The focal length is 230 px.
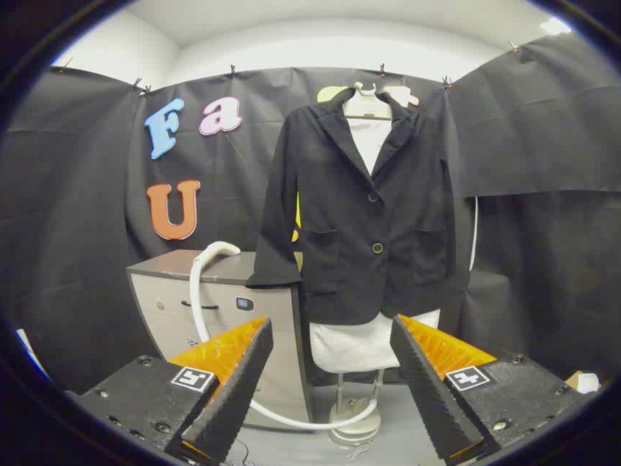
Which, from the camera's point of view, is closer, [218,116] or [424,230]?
[424,230]

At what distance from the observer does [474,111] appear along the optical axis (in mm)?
741

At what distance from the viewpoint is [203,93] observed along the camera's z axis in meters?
0.849

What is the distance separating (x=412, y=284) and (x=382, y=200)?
0.745 ft

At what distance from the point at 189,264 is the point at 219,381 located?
61.4 centimetres

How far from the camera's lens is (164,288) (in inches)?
20.12

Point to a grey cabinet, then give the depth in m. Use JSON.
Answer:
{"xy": [219, 306], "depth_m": 0.518}

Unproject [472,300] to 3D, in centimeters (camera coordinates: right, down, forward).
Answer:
(77.6, 38.7, 89.1)

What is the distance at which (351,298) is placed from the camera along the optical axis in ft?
1.558

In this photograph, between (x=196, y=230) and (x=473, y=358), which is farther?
(x=196, y=230)

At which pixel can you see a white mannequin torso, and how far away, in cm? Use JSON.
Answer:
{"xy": [351, 348], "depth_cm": 47.0}

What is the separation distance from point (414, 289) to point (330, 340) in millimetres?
233

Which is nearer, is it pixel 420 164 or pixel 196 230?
pixel 420 164

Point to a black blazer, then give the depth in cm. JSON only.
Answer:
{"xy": [364, 219], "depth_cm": 49.0}

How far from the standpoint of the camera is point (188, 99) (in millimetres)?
849

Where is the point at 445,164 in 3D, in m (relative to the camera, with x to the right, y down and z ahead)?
(0.341, -0.204, 0.501)

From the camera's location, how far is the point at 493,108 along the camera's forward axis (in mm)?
609

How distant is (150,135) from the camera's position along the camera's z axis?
2.821 ft

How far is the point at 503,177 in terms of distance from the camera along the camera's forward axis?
64.3 cm

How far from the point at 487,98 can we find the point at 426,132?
0.616m
